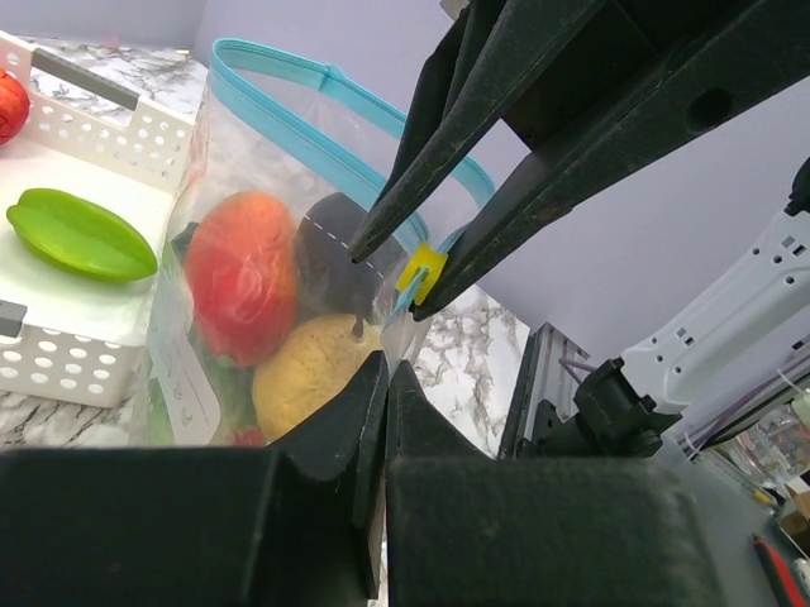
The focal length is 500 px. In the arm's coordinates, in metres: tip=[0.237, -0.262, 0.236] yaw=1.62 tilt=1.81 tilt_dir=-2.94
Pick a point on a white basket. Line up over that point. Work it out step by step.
White basket: at (71, 347)
Where the gripper would land: (387, 371)
Offset right in the picture ≈ -0.113 m
Offset up in the picture ≈ 0.089 m
Picture right, in the arm's axes = (cos(yaw), sin(yaw)) = (cos(1.62), sin(1.62)) = (-0.049, 0.999)
Picture up, in the arm's axes = (-sin(yaw), cos(yaw)) = (-0.999, -0.049)
Move = offset right × picture right + offset up × picture up = -0.113 × (-0.049, 0.999) + 0.089 × (-0.999, -0.049) = (-0.083, -0.117) m
Target = tip + move = (0.237, -0.262) + (-0.083, -0.117) = (0.154, -0.379) m
Distance to move = √((-0.083)² + (-0.117)²) = 0.143 m
Lined up to begin with (within 0.02 m)? 0.143 ≥ 0.02, so no
